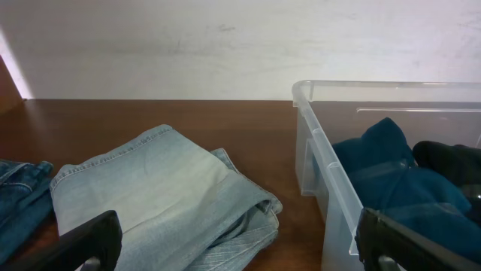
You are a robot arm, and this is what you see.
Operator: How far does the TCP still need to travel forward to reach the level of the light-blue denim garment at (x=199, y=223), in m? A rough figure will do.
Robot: 0.11 m
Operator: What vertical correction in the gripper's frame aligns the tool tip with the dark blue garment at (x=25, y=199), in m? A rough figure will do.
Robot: down: 0.12 m
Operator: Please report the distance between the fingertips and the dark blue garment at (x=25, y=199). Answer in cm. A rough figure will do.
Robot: 31 cm
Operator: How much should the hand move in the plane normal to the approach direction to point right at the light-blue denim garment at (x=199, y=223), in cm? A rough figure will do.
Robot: left: 4 cm, down: 11 cm
